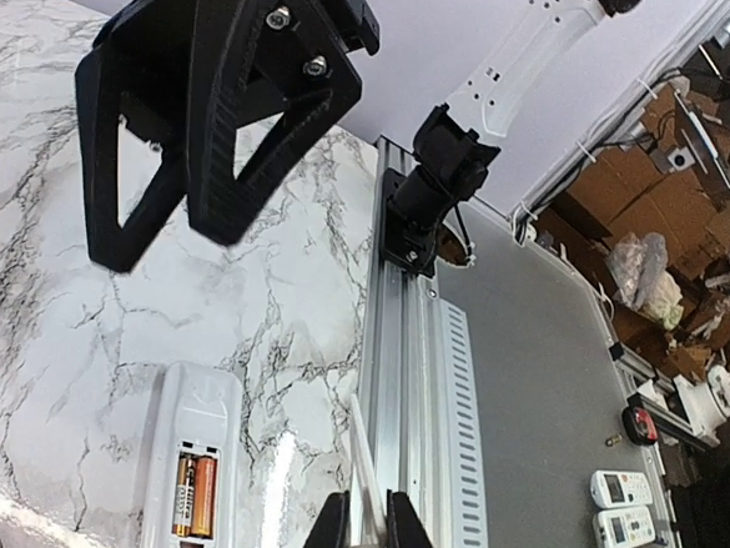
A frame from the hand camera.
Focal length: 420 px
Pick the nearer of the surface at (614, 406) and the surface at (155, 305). the surface at (155, 305)
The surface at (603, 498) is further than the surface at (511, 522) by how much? 5.4 cm
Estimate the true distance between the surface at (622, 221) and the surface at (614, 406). 185.0 cm
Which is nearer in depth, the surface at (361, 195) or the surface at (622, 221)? the surface at (361, 195)
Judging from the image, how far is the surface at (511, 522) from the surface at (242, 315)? 27.8 cm
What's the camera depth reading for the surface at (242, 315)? 30.1 cm
